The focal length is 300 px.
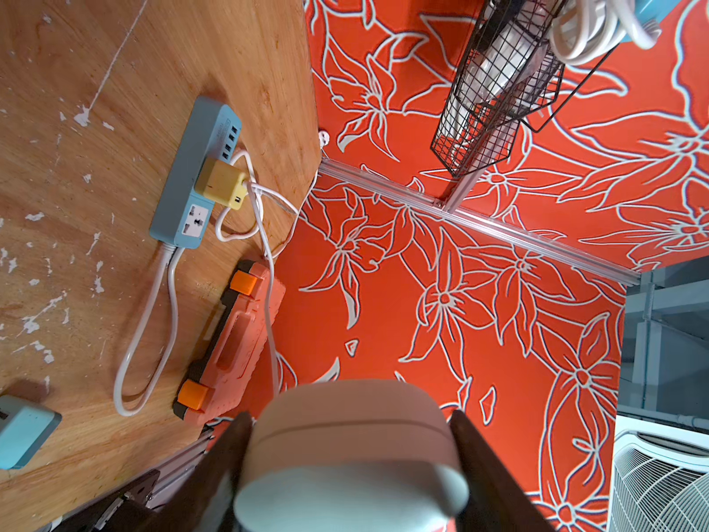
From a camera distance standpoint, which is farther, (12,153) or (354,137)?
(354,137)

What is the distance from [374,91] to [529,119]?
30.5 centimetres

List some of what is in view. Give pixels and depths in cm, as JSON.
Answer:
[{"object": "blue power strip", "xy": [190, 180], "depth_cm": 31.8}, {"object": "headset case", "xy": [351, 438], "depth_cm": 7.0}]

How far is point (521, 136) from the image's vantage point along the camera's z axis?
1.966 ft

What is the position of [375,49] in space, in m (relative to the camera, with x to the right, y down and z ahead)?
(0.038, -0.369, 0.533)

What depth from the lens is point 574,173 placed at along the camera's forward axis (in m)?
0.638

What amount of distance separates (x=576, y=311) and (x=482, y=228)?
329 mm

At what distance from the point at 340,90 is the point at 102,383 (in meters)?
0.632

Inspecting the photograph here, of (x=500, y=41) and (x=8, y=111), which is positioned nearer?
(x=8, y=111)

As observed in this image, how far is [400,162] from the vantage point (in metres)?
0.800

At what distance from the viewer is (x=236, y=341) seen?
54.4 cm

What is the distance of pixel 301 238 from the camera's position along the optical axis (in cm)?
87.5

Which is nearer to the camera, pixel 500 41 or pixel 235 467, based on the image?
pixel 235 467

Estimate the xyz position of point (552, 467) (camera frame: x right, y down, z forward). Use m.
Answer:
(0.478, 0.456, 0.743)

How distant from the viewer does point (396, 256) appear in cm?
86.7

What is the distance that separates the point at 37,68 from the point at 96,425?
0.347 m

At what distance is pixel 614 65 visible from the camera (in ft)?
1.436

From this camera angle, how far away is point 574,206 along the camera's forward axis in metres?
0.725
